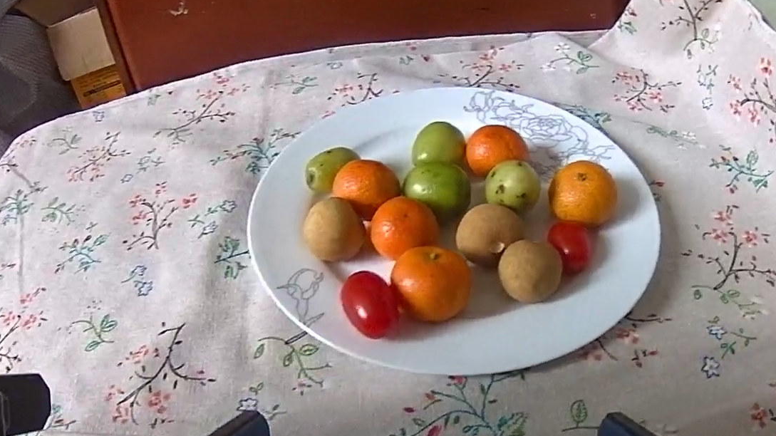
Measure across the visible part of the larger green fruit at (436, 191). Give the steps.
True span: about 2.4 cm
Edges: (426, 205), (456, 166)
Span in the image = sqrt((456 - 426)^2 + (205 - 166)^2) = 49 px
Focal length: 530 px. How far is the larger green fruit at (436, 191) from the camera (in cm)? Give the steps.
Distance = focal length * true span / span in the image = 530 * 2.4 / 49 = 26.0 cm
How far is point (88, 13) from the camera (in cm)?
41.0
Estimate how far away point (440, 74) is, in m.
0.360
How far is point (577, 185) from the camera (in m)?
0.235
